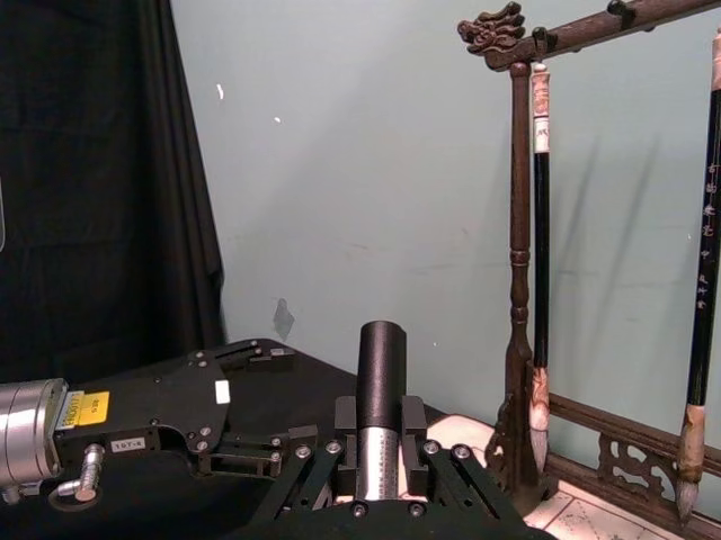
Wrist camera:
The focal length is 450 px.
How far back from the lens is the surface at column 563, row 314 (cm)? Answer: roughly 38.2cm
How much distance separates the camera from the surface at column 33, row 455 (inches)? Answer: roughly 9.3in
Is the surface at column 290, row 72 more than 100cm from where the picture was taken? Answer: no
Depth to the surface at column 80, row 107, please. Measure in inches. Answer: roughly 28.5in
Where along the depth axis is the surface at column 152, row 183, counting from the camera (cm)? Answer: roughly 81.2cm
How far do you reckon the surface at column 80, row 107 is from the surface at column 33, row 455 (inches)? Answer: roughly 26.6in
